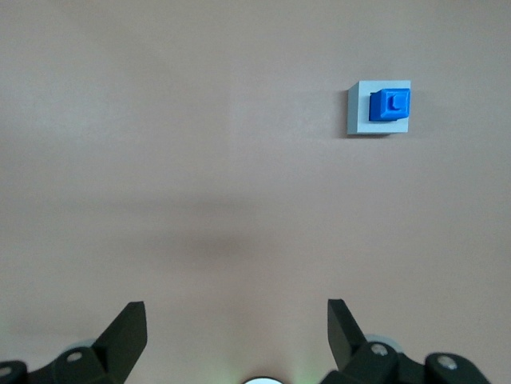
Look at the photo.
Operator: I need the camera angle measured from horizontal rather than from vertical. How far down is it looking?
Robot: 83 deg.
